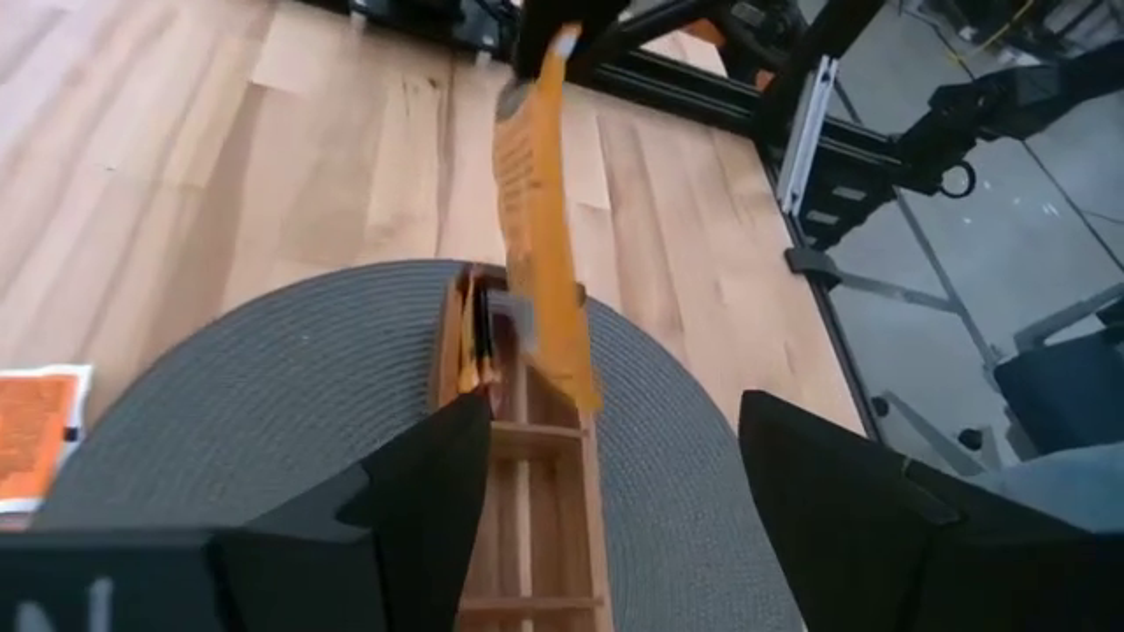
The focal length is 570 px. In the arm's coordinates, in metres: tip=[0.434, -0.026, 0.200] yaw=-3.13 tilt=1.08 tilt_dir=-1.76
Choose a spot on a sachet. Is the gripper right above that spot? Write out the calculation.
Sachet: at (540, 209)
Spot straight below the gripper: below the picture
Gap right in the picture ≈ -0.022 m
Gap up in the picture ≈ 0.037 m
Picture right, in the arm's axes = (cos(yaw), sin(yaw)) = (cos(-3.13), sin(-3.13)) = (-1.000, -0.012)
Picture up, in the arm's axes = (-sin(yaw), cos(yaw)) = (0.012, -1.000)
Move = gap right × picture right + gap up × picture up = -0.022 × (-1.000, -0.012) + 0.037 × (0.012, -1.000) = (0.022, -0.037) m
Goal = tip + move = (0.434, -0.026) + (0.022, -0.037) = (0.456, -0.063) m
Distance to move = √(0.022² + (-0.037)²) = 0.043 m
Lined up (within 0.02 m)? 0.043 ≥ 0.02, so no
